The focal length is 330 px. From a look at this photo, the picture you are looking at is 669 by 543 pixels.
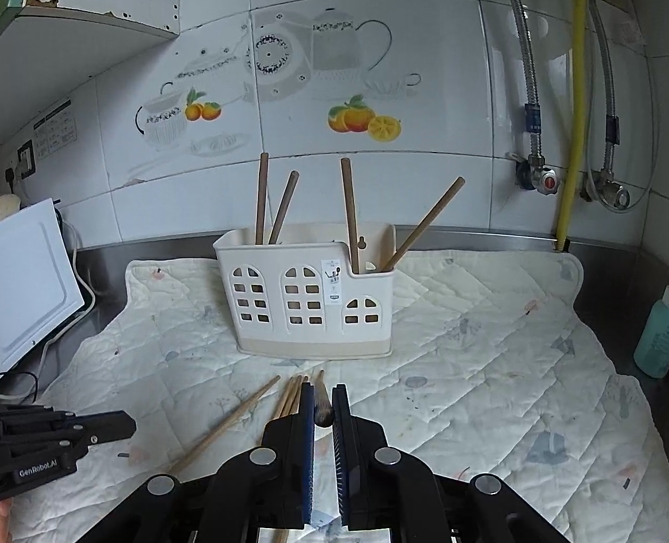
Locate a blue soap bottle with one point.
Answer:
(665, 327)

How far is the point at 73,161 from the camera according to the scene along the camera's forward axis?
1.632 ft

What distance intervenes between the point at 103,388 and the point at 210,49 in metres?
0.512

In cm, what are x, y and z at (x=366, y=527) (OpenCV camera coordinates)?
(0.8, 5.9, 5.8)

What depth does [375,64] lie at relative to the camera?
0.385 m

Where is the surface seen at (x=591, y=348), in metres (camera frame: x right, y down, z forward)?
(0.352, 0.091, 0.336)

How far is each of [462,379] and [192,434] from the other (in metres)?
0.288

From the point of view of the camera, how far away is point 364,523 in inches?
2.29

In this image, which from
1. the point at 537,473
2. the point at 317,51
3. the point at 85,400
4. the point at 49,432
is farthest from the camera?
the point at 317,51

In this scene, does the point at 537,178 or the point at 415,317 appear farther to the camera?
the point at 415,317

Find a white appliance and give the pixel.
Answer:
(6, 290)

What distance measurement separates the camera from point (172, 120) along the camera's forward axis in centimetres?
45.0

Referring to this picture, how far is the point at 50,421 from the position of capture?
14.8cm

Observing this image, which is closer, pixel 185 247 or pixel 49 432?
pixel 49 432

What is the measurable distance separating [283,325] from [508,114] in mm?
421

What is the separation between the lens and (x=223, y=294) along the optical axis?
20.22 inches

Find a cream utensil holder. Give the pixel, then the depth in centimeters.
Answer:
(309, 300), 34.8 centimeters

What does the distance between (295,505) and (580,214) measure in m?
0.550

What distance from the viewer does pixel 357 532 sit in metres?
0.178

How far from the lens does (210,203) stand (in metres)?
0.503
